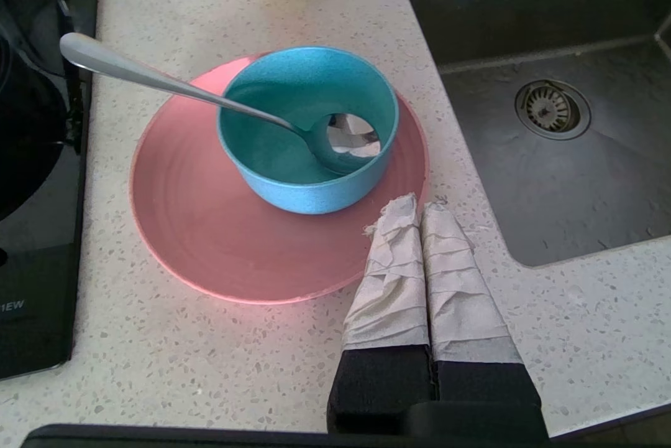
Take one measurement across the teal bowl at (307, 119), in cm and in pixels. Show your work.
Real size ≈ 12.0 cm
Edge pixels: (283, 209), (327, 47)
Size in pixels = √((327 − 283)² + (209 − 47)²) = 168 px
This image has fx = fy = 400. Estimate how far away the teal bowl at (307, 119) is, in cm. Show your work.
Depth = focal length × real size ÷ size in pixels = 400 × 12.0 ÷ 168 = 28.6 cm
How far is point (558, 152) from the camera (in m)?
0.60
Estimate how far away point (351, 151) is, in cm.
27.0
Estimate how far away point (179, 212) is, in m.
0.27
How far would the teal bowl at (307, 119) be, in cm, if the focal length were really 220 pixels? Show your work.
Depth = focal length × real size ÷ size in pixels = 220 × 12.0 ÷ 168 = 15.7 cm
